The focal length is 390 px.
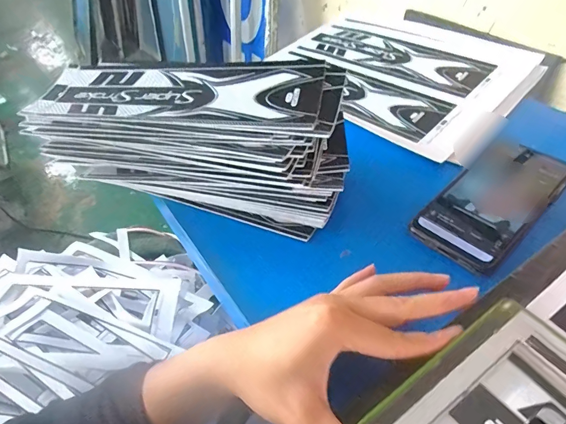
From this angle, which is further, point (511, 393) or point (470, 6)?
point (470, 6)

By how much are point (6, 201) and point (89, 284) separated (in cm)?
195.7

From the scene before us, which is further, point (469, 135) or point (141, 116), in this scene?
point (469, 135)

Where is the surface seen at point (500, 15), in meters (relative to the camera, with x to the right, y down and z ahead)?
(0.543, -0.492, 1.024)

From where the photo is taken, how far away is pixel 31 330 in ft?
1.935

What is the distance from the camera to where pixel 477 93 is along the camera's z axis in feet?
1.619

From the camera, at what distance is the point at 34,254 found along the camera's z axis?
27.64 inches

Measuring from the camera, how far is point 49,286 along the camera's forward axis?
650mm

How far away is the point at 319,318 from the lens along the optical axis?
238 mm

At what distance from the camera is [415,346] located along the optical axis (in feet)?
0.784

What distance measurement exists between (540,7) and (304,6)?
2.862ft

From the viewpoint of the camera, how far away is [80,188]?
2.186 meters

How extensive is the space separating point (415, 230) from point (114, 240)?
72.4 centimetres

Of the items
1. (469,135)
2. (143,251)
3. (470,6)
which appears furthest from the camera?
(470,6)

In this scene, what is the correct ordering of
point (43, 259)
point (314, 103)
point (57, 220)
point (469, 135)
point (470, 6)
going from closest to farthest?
point (314, 103) → point (469, 135) → point (43, 259) → point (470, 6) → point (57, 220)

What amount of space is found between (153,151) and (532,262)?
1.107ft

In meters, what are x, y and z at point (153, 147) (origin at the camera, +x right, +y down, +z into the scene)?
(-0.122, -0.061, 0.363)

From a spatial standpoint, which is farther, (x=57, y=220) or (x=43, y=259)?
(x=57, y=220)

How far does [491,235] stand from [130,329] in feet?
1.723

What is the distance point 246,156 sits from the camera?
1.121 ft

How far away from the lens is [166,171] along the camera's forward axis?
38.7 cm

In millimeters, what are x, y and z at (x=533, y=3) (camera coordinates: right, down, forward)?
(592, -493, 972)

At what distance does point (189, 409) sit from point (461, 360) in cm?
19.1
